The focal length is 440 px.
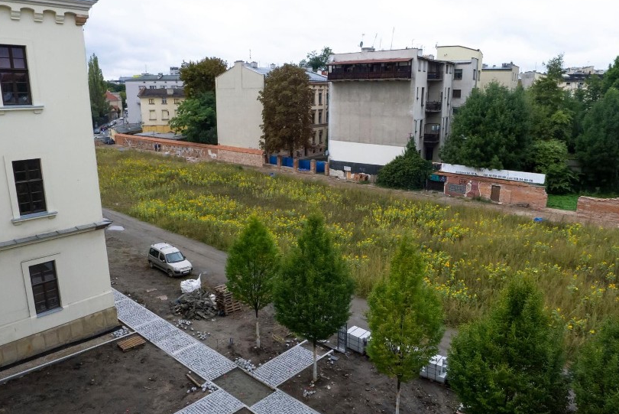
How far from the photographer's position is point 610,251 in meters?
21.4

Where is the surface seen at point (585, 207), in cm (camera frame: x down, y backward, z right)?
(5, -2994, 1880)

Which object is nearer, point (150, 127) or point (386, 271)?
point (386, 271)

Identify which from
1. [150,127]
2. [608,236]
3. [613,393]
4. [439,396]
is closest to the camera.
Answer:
[613,393]

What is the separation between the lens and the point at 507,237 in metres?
23.4

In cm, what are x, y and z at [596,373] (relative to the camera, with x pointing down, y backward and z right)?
(298, -789, 514)

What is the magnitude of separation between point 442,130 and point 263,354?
36.3 m

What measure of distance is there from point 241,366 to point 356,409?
3.68m

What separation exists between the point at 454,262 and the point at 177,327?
1294 centimetres

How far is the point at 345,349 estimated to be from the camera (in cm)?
1406

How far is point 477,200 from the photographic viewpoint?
111 feet

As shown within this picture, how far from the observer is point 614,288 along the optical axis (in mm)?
17576

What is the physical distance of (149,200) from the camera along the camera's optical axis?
32.3 metres

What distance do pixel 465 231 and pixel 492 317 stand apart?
1707 cm

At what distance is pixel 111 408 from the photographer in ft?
36.9

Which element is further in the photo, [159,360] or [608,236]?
[608,236]

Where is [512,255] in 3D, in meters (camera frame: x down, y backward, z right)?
(2.34, -21.33, 9.85)

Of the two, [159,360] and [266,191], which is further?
[266,191]

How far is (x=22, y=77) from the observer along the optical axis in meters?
11.9

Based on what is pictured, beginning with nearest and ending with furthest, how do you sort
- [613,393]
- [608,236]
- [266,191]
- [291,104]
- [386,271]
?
[613,393] → [386,271] → [608,236] → [266,191] → [291,104]

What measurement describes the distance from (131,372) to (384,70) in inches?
1308

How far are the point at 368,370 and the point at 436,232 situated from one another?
13.8 meters

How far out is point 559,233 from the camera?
969 inches
